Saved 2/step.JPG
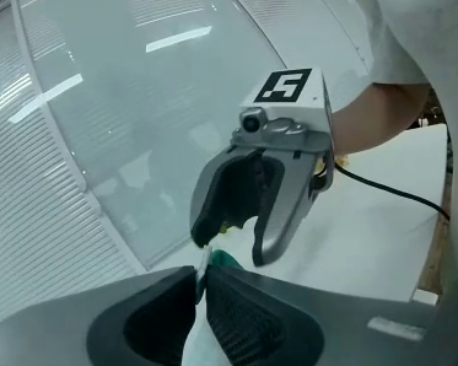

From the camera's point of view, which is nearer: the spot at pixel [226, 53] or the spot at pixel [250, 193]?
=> spot at pixel [250, 193]
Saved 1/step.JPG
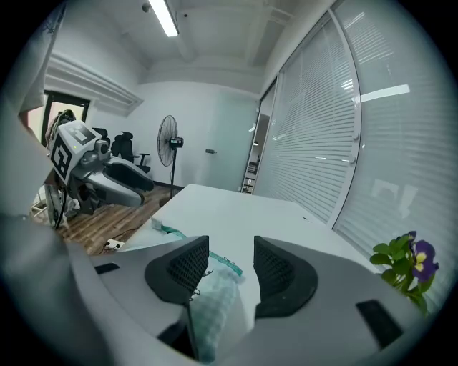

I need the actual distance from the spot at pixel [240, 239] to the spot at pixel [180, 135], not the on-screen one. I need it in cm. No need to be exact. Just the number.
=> 248
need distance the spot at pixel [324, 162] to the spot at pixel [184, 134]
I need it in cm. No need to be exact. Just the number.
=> 241
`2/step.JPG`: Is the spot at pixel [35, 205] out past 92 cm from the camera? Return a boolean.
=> false
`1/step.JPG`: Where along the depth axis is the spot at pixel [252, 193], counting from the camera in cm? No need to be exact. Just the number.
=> 147
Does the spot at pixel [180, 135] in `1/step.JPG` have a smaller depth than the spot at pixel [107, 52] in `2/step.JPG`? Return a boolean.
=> false
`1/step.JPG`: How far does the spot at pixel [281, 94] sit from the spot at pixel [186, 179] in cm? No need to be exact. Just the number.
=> 232
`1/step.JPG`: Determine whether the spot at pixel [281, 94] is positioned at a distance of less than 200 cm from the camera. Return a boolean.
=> true
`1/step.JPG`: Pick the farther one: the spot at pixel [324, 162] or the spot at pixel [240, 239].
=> spot at pixel [324, 162]
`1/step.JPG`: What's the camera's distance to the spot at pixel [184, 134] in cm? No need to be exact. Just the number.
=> 211
